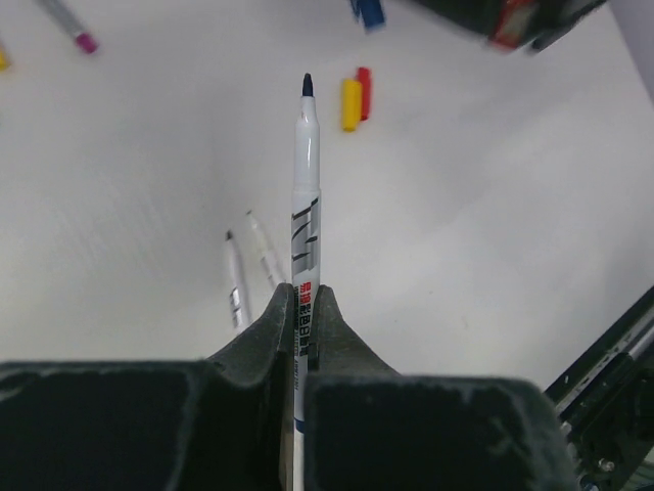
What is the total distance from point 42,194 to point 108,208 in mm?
35

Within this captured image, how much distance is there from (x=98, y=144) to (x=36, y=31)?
0.250 feet

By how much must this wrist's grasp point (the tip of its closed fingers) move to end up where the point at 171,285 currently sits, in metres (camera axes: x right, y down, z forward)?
(-0.098, 0.005, 0.100)

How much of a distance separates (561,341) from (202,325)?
32.8 cm

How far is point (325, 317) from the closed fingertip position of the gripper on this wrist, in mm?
40

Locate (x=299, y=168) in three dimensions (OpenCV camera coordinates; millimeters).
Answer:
(-8, -26, 129)

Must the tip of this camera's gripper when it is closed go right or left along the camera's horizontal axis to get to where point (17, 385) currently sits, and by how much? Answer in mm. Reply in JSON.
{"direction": "left", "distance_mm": 27}

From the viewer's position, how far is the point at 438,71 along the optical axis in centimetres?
36.0

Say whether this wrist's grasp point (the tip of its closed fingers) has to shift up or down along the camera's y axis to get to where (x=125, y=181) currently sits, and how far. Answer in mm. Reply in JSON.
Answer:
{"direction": "up", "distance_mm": 60}

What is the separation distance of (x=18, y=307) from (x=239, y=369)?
208mm

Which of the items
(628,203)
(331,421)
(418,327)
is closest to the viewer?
(331,421)

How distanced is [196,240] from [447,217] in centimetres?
20.6

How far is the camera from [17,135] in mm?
228

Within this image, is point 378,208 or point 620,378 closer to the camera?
point 378,208

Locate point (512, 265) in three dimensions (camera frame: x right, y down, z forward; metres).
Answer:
(0.171, 0.016, 0.364)

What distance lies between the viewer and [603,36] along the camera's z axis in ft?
1.529

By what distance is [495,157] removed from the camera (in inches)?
14.68

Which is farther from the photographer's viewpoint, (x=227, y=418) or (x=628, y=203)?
(x=628, y=203)

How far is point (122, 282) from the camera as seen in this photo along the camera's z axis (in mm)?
239

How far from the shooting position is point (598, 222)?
1.378 feet

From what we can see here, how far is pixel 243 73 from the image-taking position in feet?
0.942

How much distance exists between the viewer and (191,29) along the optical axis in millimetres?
277

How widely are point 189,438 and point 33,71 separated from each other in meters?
0.287

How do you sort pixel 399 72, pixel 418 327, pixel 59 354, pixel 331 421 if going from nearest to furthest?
pixel 331 421
pixel 59 354
pixel 418 327
pixel 399 72

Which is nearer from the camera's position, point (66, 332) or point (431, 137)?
point (66, 332)

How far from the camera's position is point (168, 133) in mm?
261

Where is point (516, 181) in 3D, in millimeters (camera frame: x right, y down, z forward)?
(182, -64, 379)
